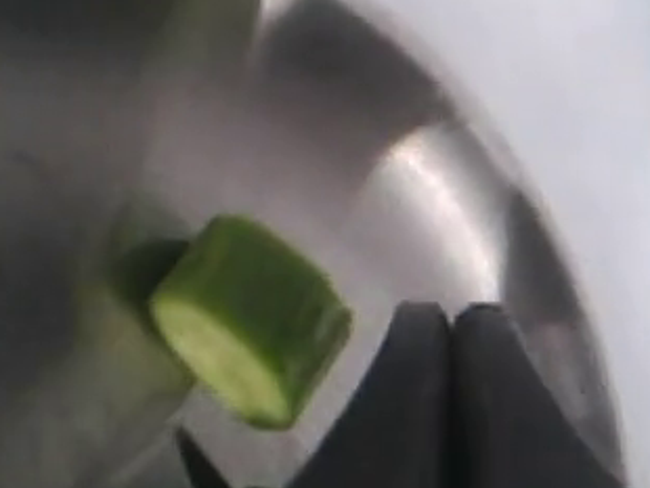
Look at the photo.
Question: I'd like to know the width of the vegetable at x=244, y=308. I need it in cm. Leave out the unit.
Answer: 2.5

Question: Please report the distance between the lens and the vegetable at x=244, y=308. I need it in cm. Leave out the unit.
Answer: 13.9

